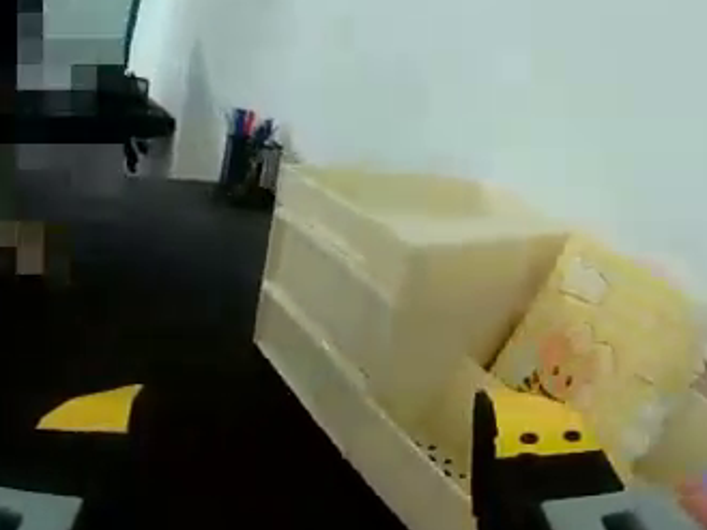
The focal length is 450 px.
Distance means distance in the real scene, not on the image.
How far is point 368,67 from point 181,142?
81.9cm

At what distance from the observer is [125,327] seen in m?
0.326

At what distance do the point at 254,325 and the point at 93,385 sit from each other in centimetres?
15.7

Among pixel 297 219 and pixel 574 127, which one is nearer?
pixel 297 219

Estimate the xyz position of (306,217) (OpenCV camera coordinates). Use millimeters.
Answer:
(-30, -30, 288)

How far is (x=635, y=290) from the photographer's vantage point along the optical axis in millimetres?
245

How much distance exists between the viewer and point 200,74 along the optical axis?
1052mm

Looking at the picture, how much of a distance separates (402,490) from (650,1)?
38.5 centimetres

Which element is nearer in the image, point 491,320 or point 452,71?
point 491,320

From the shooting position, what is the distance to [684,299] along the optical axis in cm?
21.9

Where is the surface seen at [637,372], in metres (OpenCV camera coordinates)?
(0.170, 0.072, 0.231)

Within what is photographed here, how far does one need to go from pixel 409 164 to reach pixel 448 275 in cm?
28.5

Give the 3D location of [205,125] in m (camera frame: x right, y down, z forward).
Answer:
(-0.361, -0.333, 1.024)

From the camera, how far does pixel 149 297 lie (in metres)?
0.375

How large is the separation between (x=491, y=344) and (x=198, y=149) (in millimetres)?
955

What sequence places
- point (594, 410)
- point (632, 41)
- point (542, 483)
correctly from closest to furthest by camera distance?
1. point (542, 483)
2. point (594, 410)
3. point (632, 41)

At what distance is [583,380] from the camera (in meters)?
0.255

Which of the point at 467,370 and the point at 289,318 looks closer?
the point at 467,370

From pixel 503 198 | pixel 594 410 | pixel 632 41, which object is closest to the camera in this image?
pixel 594 410

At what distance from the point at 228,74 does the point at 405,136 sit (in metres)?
0.592

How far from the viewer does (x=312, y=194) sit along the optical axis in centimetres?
28.0

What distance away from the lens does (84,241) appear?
425 mm

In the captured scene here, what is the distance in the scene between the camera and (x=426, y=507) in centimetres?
21.4
